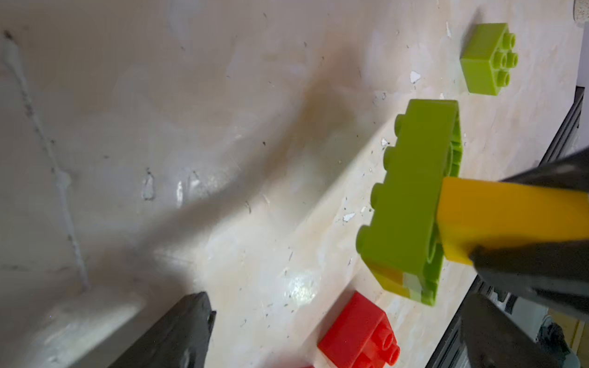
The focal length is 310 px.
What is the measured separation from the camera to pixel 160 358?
0.280 ft

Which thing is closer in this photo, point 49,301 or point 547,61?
point 49,301

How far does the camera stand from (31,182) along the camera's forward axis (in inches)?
2.97

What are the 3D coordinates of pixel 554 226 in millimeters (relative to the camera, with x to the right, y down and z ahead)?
(71, 11, 80)

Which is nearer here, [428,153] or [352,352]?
[428,153]

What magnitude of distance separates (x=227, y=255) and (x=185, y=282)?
14 mm

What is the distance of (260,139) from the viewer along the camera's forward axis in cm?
10.8

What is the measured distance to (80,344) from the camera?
9.3cm

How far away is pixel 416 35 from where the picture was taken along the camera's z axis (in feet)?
0.48

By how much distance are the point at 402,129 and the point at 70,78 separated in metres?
0.10

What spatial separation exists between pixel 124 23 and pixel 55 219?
0.04 meters

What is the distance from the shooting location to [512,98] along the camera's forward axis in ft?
0.88

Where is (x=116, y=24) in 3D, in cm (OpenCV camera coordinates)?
(-4.1, -3.5, 7.4)

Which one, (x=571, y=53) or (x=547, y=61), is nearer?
(x=547, y=61)

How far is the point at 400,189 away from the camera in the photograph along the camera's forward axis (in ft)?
0.34

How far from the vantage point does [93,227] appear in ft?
0.28

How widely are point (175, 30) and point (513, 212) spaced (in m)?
0.10

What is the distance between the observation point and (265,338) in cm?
13.8

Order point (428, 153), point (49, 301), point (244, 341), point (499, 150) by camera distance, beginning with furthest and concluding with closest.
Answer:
1. point (499, 150)
2. point (244, 341)
3. point (428, 153)
4. point (49, 301)

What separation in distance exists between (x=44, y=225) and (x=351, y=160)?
105mm

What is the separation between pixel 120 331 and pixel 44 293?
0.02 m

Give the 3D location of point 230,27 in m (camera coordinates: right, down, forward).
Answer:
(-0.018, -0.044, 0.090)

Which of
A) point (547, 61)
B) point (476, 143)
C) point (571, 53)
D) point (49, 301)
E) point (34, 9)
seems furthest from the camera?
point (571, 53)
